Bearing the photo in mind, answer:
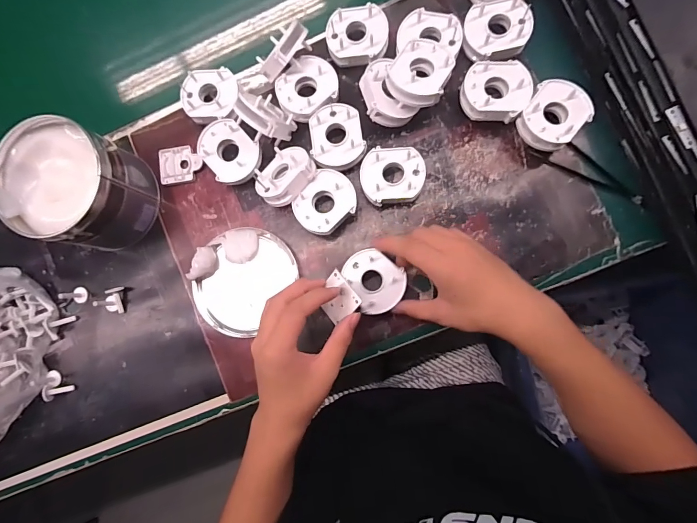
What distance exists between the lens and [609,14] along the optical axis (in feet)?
1.28

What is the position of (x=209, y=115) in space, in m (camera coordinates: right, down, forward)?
(-0.167, -0.174, 0.451)

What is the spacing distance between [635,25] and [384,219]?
0.989 feet

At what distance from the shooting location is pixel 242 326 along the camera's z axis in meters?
0.45

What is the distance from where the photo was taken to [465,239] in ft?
1.23

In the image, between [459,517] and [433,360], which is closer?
[459,517]

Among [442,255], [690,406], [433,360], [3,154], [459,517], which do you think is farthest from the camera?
[690,406]

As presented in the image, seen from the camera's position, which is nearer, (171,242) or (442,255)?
(442,255)

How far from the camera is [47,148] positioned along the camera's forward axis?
0.41m

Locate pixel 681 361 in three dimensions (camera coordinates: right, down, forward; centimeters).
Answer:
(80.4, 24.3, 91.4)

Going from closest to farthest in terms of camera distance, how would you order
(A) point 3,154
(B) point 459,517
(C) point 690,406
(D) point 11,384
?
1. (B) point 459,517
2. (A) point 3,154
3. (D) point 11,384
4. (C) point 690,406

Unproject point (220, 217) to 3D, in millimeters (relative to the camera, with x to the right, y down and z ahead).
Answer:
(-161, -54, 464)

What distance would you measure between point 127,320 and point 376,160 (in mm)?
366

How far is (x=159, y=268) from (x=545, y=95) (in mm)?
488

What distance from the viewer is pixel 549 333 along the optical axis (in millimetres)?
347

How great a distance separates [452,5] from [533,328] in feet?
1.26

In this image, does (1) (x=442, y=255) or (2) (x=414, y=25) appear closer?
(1) (x=442, y=255)

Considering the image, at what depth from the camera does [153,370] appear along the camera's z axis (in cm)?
45.2

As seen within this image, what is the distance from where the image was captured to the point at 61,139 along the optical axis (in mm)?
406

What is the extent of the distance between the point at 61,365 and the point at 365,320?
40.4cm

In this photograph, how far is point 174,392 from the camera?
44.9 centimetres

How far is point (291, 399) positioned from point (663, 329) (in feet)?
3.39

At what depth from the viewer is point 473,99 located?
1.344ft
